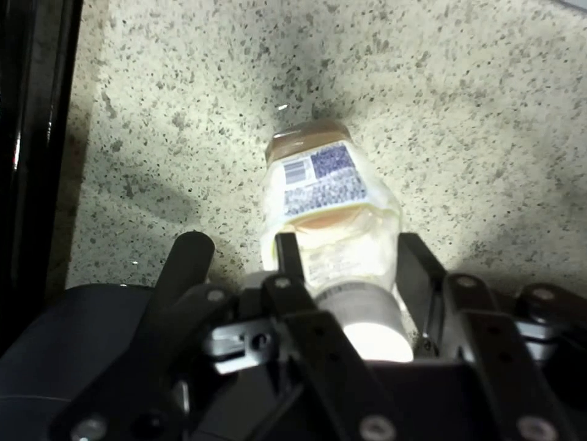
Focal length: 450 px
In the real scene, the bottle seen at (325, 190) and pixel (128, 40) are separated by 228 millimeters, point to point.
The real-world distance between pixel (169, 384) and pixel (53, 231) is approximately 360 millimeters.
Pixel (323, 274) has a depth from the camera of 181 millimeters.
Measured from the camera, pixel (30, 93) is 301 millimeters away.
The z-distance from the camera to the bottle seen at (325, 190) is 209 millimeters.
